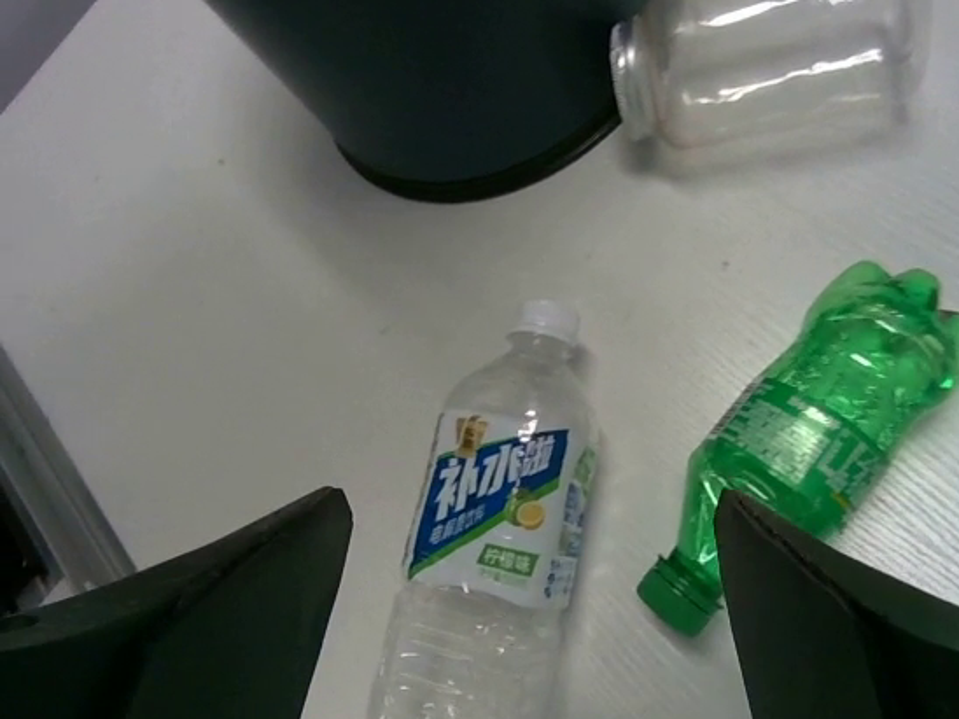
Horizontally in the image, the small bottle @ (496, 543) is, relative to the green plastic bottle @ (811, 436), to the left.
To place the green plastic bottle @ (811, 436) at the blue label, the robot would have to move it horizontally to the left in the image.
